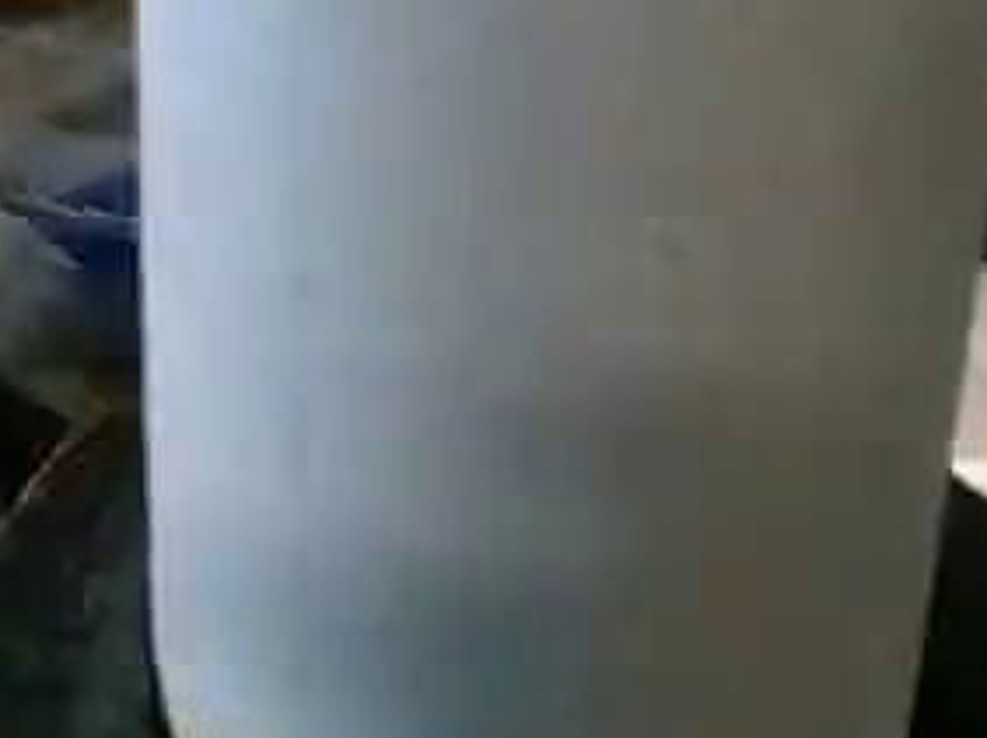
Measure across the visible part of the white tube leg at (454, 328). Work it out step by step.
True size ~ 4.1 cm
Edges: (152, 328), (964, 328)
Apparent size = 964 - 152 = 812 px
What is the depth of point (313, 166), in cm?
6.3
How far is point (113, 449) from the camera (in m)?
0.089
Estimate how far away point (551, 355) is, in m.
0.061
